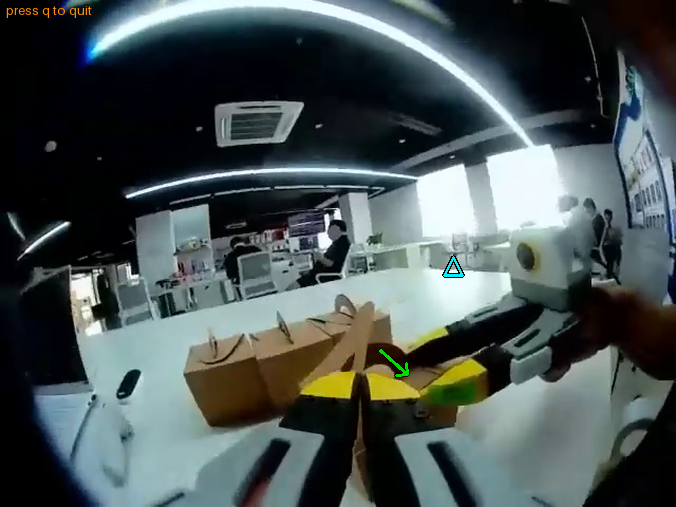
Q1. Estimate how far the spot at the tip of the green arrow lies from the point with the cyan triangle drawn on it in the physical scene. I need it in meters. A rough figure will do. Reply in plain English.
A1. Just about 4.6 m.

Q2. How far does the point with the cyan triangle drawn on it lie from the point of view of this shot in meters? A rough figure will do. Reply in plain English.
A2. Maybe 4.3 m.

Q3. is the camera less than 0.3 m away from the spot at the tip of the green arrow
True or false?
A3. True

